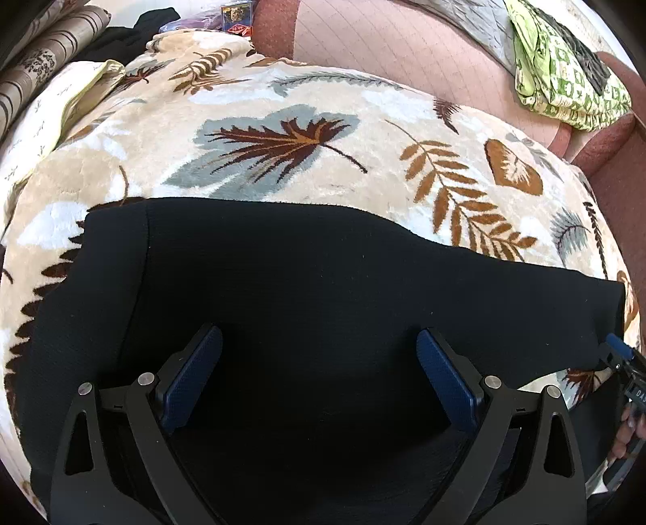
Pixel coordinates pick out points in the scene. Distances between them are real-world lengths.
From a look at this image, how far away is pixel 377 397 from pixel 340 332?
3.4 centimetres

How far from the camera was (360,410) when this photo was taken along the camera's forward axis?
94 millimetres

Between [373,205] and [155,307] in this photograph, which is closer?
[155,307]

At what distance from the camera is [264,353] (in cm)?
10.0

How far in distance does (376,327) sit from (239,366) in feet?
0.21

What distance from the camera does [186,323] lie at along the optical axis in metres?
0.10

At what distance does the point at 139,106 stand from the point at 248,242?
0.22m

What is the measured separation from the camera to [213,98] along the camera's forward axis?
0.21 m

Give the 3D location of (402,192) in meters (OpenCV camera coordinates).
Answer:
(0.059, -0.052, 0.167)

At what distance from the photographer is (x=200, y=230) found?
0.11m

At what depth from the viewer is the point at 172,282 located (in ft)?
0.34

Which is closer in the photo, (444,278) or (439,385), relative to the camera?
(439,385)

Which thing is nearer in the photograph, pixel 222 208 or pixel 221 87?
pixel 222 208

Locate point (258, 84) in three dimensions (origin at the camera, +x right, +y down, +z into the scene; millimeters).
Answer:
(-74, -216, 235)

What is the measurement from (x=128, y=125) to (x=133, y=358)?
214 mm

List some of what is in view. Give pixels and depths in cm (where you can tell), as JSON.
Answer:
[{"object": "black pants", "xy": [315, 307], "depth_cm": 10.8}, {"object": "plush leaf-patterned blanket", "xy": [283, 137], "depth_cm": 18.0}, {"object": "green patterned cloth", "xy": [565, 69]}]

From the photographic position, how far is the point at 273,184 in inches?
5.95

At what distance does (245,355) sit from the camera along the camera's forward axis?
0.10m
